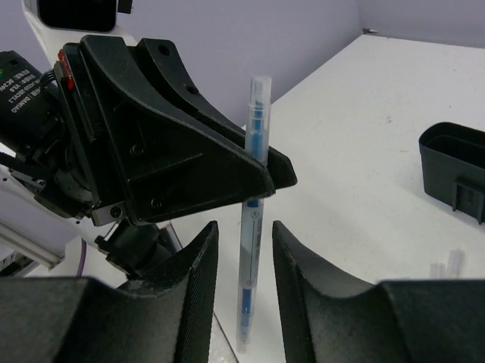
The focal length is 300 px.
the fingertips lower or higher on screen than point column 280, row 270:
higher
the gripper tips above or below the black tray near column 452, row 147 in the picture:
below
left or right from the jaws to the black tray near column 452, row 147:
right
